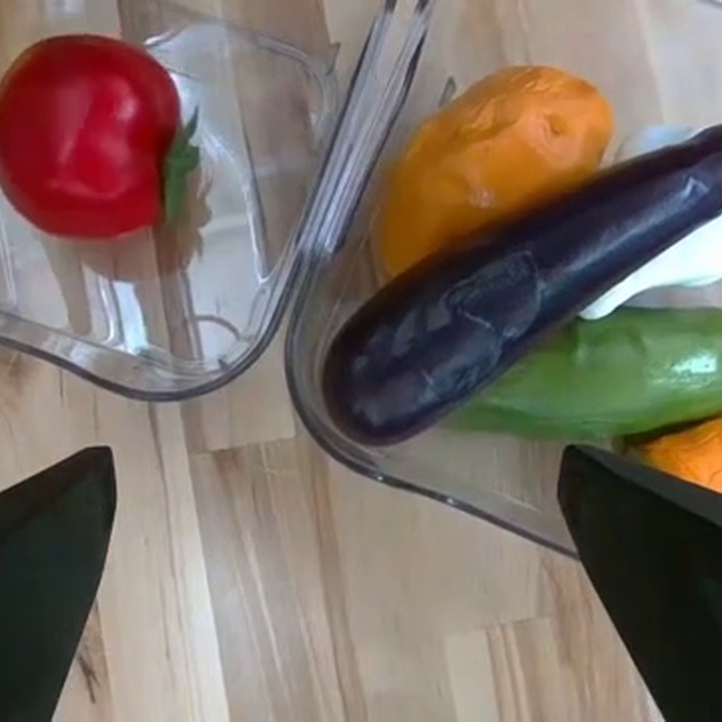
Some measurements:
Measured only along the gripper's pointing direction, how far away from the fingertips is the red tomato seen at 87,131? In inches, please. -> 5.1 in.
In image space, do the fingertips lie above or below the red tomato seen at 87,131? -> Below.
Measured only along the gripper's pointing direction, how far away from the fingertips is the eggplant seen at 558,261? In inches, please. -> 3.6 in.
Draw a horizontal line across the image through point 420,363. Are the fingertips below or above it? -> Below.
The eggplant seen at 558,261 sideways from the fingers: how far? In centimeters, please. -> Right: 6.8 cm.
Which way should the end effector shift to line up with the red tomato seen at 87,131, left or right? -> Left.
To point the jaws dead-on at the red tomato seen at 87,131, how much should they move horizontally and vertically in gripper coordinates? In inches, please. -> Left: 3.0 in; up: 2.1 in.
